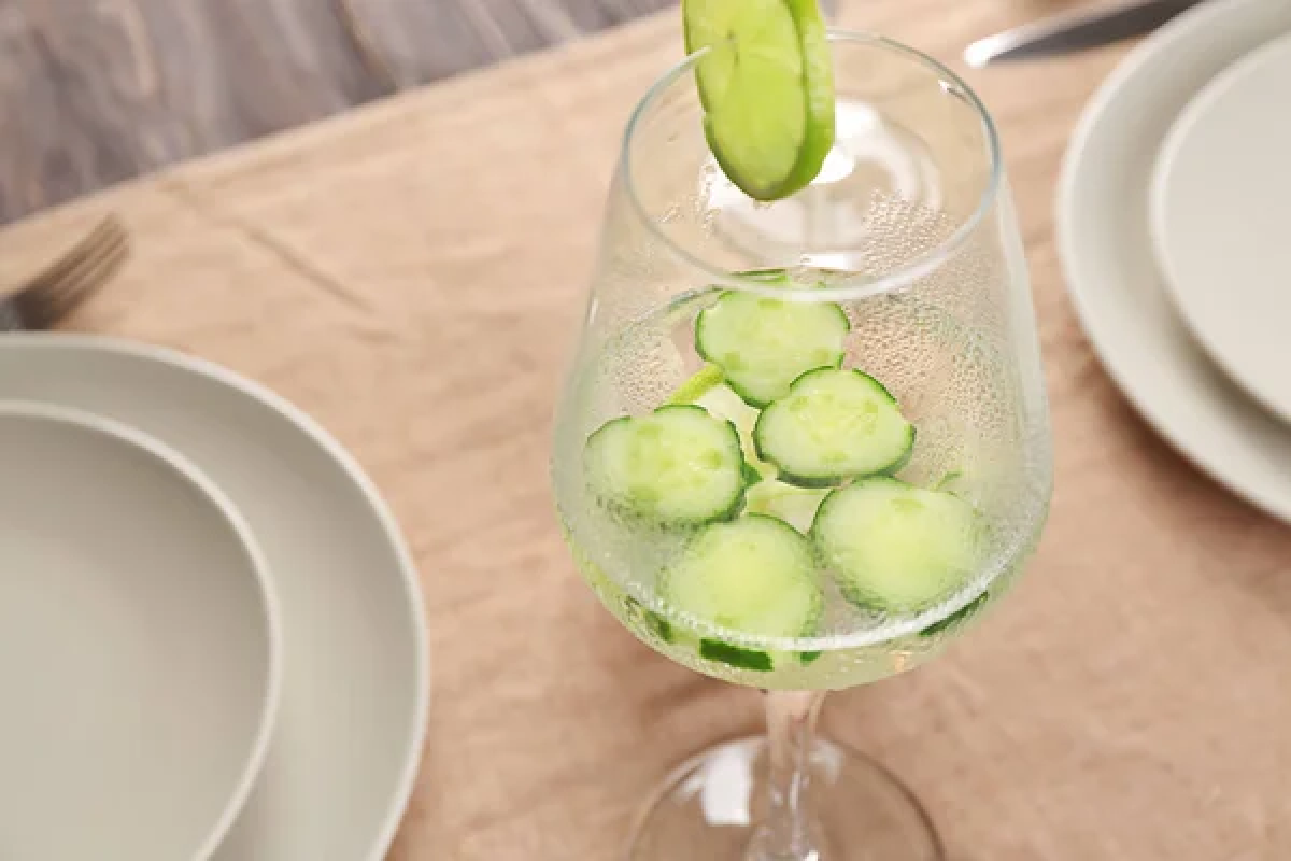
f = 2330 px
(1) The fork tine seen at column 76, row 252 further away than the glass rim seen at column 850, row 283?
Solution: yes
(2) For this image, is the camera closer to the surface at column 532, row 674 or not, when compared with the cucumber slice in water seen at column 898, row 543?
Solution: no
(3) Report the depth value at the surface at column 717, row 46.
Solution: 42.9 centimetres from the camera.
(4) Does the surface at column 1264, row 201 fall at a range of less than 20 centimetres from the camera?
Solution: no
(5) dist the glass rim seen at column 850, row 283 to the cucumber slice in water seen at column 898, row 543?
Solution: About 5.7 centimetres.
